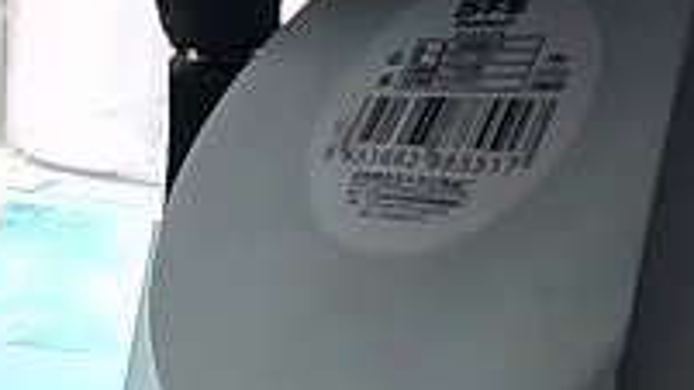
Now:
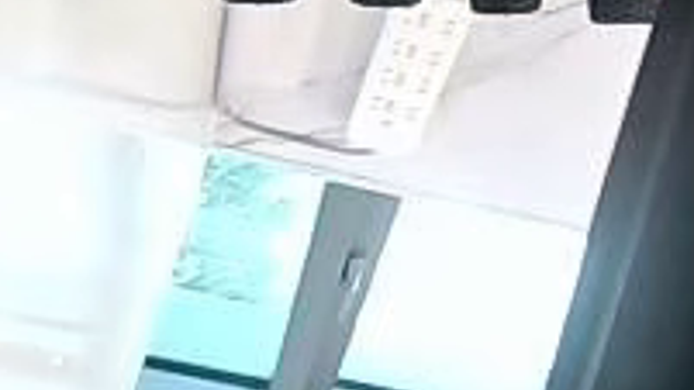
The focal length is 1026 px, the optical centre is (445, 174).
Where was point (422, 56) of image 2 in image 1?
hidden
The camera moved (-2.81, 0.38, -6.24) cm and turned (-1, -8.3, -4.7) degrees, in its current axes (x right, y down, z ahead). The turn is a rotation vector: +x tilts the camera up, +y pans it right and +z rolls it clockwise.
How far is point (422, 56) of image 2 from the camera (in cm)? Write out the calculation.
Same point in image 1: hidden, so can't triangulate
Estimated depth ≈ 98.4 cm
